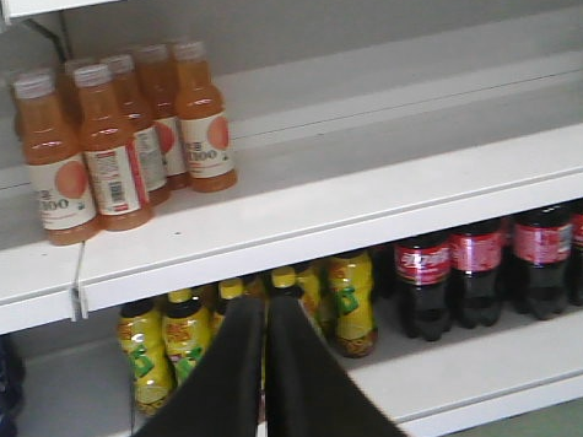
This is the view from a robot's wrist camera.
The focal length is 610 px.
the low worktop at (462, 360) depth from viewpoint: 0.900 m.
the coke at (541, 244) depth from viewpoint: 0.905 m.
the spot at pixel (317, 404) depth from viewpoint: 0.081 m.
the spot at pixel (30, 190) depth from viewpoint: 0.901 m.
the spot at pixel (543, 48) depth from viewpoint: 1.039 m.
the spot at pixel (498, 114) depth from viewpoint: 0.956 m.
